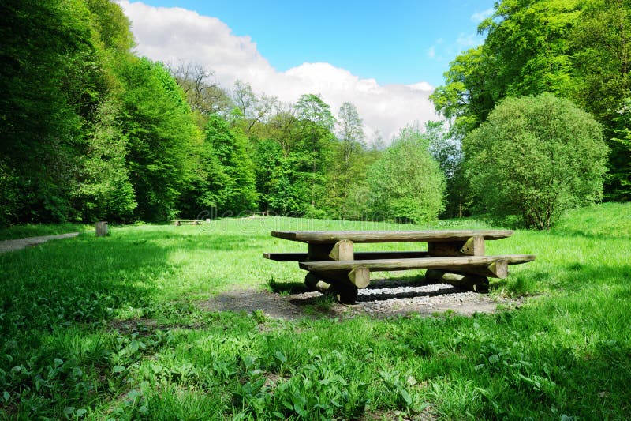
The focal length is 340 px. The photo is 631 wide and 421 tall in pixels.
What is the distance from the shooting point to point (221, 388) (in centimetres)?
235

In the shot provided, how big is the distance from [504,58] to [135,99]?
2987 cm

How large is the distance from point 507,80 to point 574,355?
3116 centimetres

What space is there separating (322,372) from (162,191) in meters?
31.1

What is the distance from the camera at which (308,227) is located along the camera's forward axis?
21469mm

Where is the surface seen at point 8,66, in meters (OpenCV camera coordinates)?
(-9.29, -4.34, 10.39)

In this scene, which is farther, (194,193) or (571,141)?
(194,193)

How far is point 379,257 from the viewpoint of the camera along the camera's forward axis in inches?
264

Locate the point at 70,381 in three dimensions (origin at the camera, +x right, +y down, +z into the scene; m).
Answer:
(-1.66, 1.16, 2.33)

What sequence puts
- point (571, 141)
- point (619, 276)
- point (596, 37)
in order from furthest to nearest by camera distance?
point (596, 37) → point (571, 141) → point (619, 276)

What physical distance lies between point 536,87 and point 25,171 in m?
30.6

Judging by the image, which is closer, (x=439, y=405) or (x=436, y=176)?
(x=439, y=405)

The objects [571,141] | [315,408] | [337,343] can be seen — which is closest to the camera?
[315,408]

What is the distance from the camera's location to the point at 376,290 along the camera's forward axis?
6.39m

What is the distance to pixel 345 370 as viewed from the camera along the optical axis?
99.9 inches

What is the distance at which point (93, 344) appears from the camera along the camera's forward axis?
9.66ft

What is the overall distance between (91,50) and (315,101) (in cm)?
2746

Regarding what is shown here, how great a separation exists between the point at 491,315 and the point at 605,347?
53.5 inches

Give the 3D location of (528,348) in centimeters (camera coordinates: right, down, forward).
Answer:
(179, 117, 290)

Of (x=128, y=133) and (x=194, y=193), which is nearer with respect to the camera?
(x=128, y=133)

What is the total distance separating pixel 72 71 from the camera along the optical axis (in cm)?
2072

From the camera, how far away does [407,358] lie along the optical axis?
2.93 m

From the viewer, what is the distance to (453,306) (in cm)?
533
